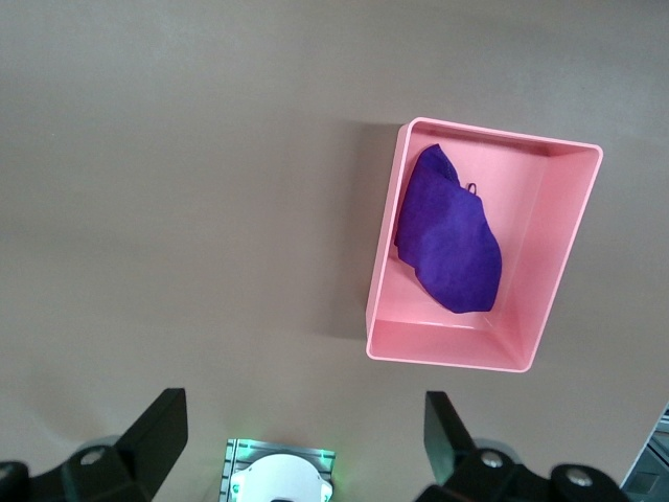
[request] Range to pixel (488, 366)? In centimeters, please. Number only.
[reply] 57.0
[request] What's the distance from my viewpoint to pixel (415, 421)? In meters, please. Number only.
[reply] 0.721
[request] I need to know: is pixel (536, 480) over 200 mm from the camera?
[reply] no
